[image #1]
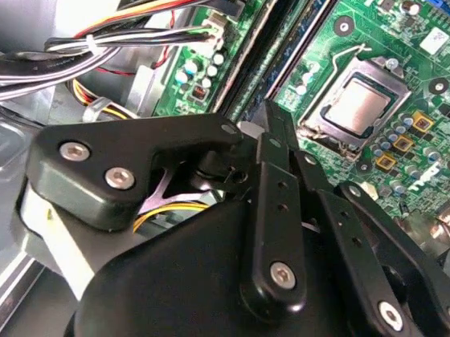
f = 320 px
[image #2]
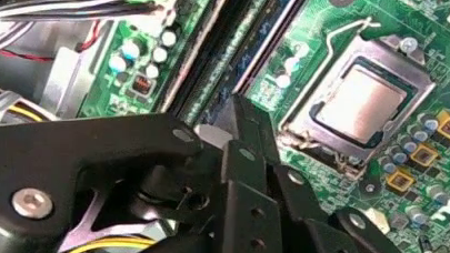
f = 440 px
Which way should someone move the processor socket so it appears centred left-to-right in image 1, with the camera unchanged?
left
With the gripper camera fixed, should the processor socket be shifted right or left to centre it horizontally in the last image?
left
